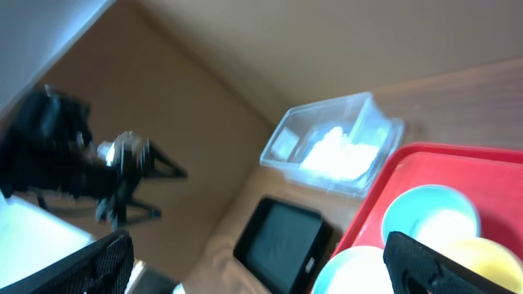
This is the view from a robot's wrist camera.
Along the direction of approach, how far does the light blue bowl at 429,199 lie ahead of the tips?
a. 159 millimetres
b. 250 millimetres
-> b.
Along the direction of approach, how far does the red tray at 482,171 lie ahead of the tips?
a. 502 millimetres
b. 132 millimetres
c. 980 millimetres
d. 257 millimetres
-> d.
